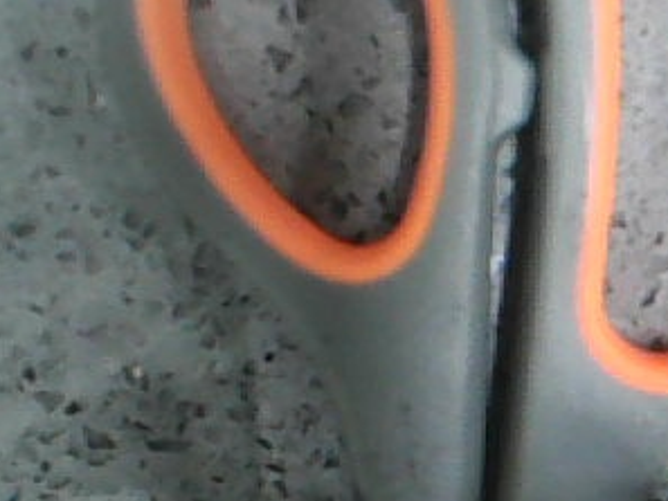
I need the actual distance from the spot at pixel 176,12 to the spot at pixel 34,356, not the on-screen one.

Roughly 43 mm.

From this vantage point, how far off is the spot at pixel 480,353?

Estimated at 117 mm.

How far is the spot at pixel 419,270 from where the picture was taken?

It's about 115 mm away.

